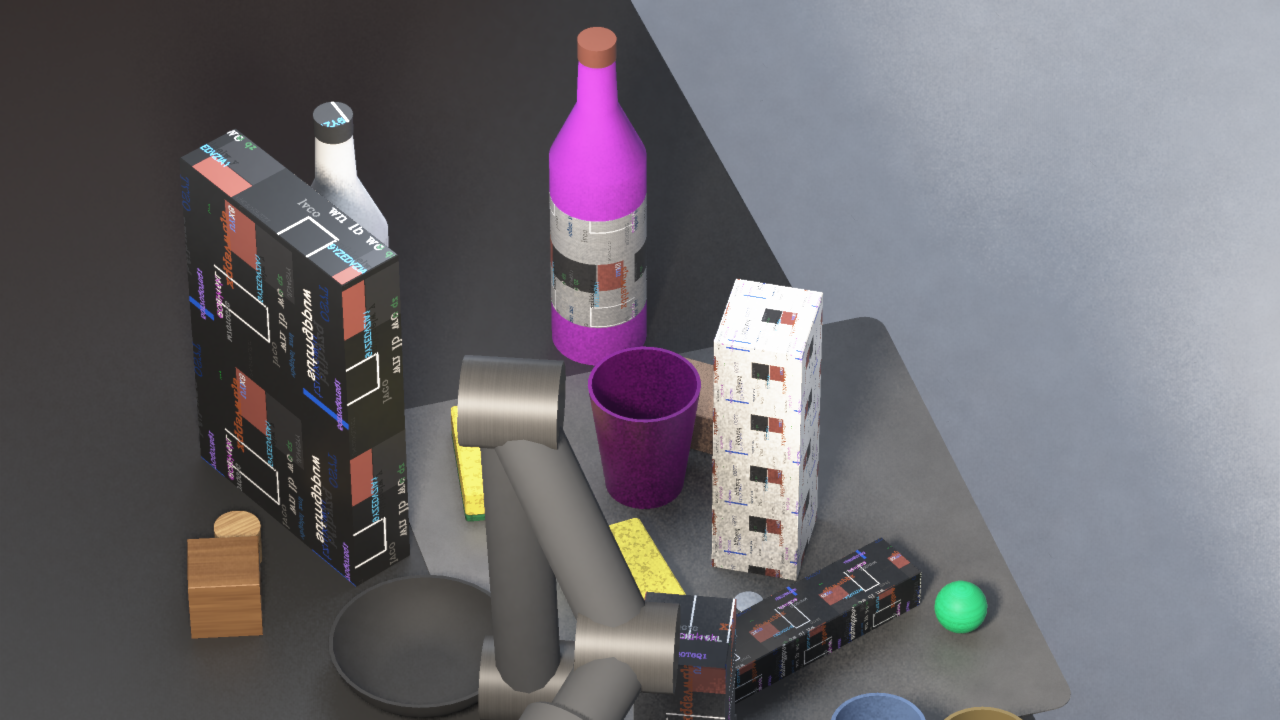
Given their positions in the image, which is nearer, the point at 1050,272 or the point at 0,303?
the point at 0,303

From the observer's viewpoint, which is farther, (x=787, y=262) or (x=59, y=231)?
(x=787, y=262)

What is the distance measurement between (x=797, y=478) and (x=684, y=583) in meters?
0.136

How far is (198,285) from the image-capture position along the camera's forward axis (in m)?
4.266

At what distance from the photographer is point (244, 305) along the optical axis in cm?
422.1

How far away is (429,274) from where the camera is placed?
4.561 meters

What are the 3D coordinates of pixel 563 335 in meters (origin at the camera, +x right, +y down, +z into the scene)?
(-0.061, -0.019, 4.474)

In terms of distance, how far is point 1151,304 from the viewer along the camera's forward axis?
216.26 inches

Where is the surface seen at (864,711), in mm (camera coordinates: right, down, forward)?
(164, 256, 4100)

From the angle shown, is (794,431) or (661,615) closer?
(661,615)

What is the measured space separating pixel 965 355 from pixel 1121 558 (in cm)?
31.3

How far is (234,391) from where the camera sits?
4300mm

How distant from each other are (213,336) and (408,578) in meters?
0.242

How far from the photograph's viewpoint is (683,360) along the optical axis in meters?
4.326

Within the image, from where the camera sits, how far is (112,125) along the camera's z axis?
15.433ft

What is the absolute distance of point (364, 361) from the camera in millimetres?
4151

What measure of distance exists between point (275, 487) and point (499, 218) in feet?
1.310
